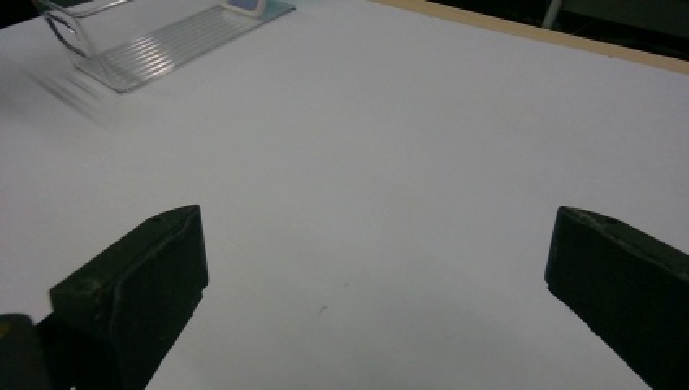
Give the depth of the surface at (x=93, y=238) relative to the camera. Around 0.222 m
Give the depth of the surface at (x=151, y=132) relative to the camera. Around 0.292 m
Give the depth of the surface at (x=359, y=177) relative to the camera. Around 0.254 m
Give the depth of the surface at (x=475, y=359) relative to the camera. Around 0.171 m
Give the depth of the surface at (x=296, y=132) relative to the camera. Around 0.288 m
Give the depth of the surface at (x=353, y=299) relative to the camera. Around 0.193 m
